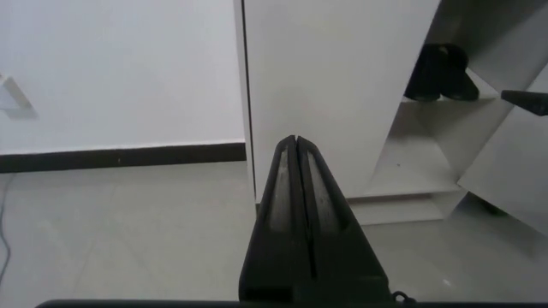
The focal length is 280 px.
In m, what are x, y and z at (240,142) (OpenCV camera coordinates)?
(-0.076, -0.037, 0.644)

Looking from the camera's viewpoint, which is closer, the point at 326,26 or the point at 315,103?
the point at 326,26

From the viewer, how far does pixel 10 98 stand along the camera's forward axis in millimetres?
505

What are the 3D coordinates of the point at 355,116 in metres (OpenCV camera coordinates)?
(0.110, -0.056, 0.369)

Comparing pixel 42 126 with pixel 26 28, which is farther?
pixel 42 126

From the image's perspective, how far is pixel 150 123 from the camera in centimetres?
58.7

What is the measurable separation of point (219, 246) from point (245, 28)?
408 millimetres

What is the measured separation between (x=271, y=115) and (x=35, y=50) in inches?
17.56

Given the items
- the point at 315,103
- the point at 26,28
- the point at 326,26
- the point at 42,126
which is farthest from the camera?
the point at 42,126

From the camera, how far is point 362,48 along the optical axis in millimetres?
303

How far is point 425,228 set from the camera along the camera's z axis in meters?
0.589

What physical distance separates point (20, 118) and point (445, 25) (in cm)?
84.1

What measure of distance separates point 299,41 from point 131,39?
1.117 ft

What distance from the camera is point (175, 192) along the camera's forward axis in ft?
2.006

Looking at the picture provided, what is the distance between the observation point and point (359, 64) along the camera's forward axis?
0.316 m

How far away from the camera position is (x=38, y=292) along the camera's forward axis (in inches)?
18.90

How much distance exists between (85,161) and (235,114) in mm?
359

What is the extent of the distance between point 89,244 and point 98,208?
0.262ft

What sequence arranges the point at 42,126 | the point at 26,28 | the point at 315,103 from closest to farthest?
the point at 315,103
the point at 26,28
the point at 42,126

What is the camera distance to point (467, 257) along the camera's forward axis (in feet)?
1.806

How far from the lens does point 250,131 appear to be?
0.367 m

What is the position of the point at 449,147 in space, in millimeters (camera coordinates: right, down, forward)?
(350, -22, 546)

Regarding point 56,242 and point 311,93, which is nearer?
point 311,93
